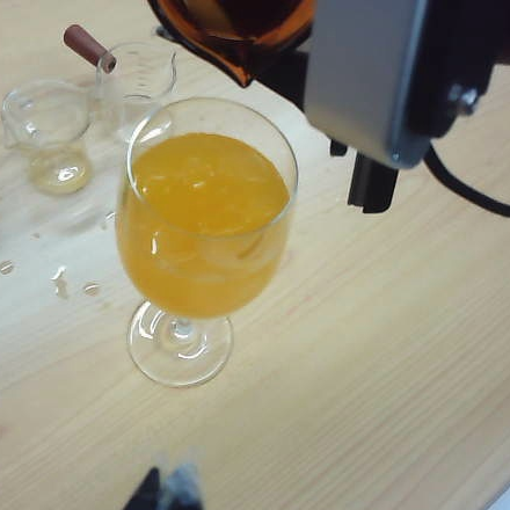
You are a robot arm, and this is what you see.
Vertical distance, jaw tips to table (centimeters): 25.3
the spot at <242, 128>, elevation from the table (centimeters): 18.7
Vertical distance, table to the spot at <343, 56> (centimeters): 28.4
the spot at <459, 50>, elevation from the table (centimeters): 29.3
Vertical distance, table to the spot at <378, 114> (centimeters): 28.0
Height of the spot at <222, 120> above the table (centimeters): 18.7
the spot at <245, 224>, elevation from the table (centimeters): 17.3
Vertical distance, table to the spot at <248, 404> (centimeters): 0.0
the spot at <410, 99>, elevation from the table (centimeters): 28.5
